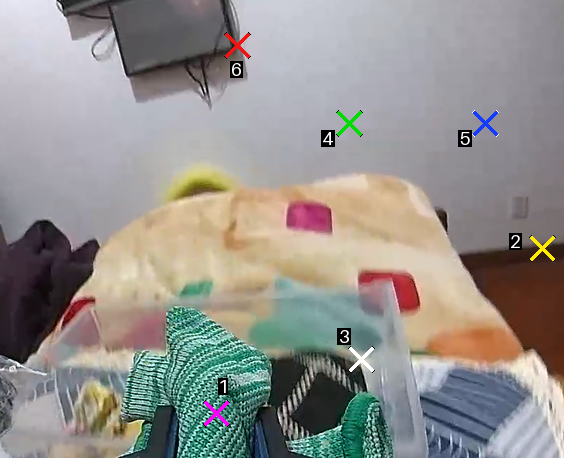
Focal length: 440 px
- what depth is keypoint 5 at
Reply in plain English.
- The depth is 1.56 meters.
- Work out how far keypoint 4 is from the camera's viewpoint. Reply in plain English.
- The camera is 1.57 meters from keypoint 4.
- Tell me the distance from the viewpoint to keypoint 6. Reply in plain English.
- I'd estimate 1.47 meters.
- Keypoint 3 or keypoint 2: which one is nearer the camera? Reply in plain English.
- Going with keypoint 3.
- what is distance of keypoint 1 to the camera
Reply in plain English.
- Roughly 0.10 meters from the viewpoint.
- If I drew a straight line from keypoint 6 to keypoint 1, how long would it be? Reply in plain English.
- Close to 1.55 meters.
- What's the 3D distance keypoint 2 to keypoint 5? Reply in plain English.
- Best guess: 0.62 meters.
